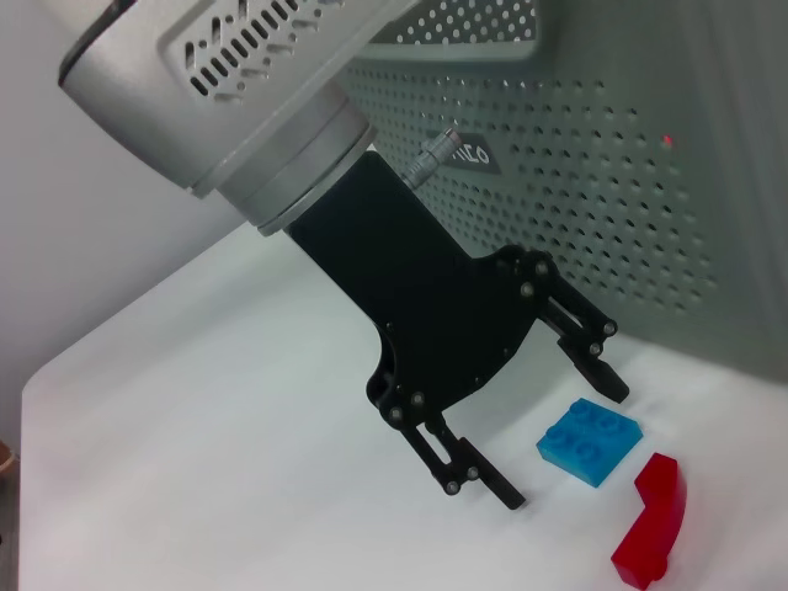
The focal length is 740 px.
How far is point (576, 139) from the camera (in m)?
0.276
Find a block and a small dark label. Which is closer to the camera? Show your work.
Block: at (590, 438), depth ≈ 31.1 cm
Small dark label: at (470, 153), depth ≈ 34.6 cm
Depths: 31.1 < 34.6
Answer: block
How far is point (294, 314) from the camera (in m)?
0.535
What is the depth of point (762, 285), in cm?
26.1
